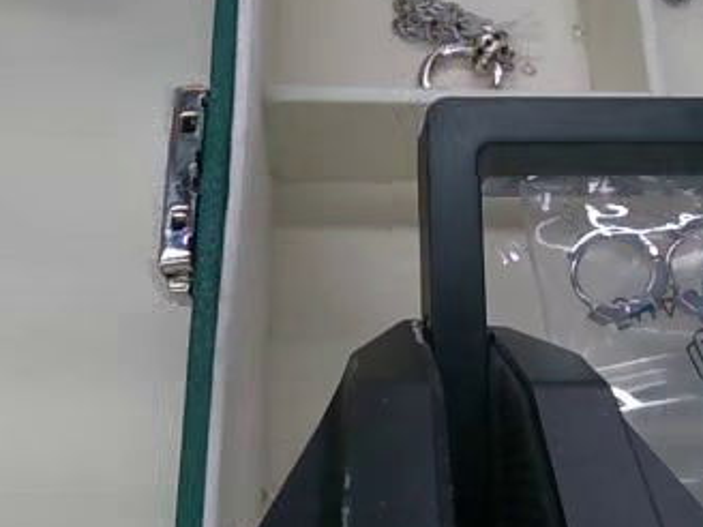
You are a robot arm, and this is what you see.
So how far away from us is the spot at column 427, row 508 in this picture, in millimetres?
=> 65 millimetres.
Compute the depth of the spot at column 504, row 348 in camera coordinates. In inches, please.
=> 3.6 inches.
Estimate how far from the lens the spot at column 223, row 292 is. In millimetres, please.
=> 126 millimetres.
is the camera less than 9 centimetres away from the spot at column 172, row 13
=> No.
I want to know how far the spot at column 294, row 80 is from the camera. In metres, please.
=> 0.208 metres.
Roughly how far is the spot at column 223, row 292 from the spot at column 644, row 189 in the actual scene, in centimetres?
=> 6.1 centimetres.
